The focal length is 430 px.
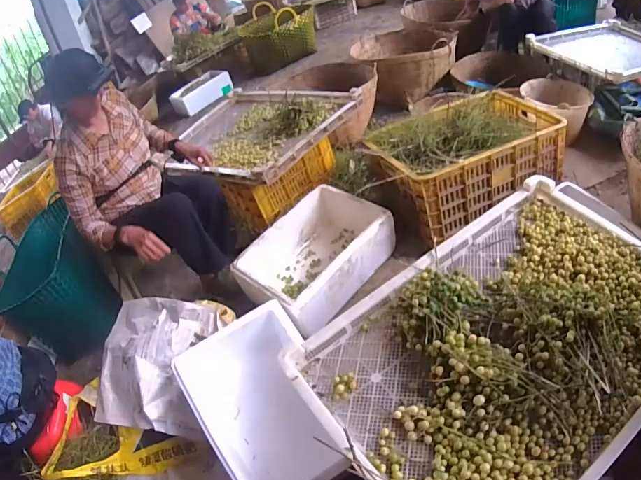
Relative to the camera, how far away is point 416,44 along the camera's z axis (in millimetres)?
2441

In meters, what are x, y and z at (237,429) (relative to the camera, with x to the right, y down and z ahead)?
(-0.233, 0.475, 1.023)

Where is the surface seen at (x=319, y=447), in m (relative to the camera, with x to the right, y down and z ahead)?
(-0.018, 0.545, 1.050)

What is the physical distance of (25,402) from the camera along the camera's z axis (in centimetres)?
103.2

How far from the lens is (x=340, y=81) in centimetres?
218.1

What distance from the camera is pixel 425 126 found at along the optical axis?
4.430ft

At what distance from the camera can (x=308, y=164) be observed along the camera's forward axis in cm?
167.0

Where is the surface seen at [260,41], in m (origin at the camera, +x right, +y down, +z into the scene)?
(-0.551, -1.623, 3.241)

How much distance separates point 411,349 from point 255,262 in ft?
2.326

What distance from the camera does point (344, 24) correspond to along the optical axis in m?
4.148

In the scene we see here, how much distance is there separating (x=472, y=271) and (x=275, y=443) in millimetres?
668

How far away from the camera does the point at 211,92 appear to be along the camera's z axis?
10.688ft

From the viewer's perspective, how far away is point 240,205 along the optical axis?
169.7cm

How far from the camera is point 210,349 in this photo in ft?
3.443
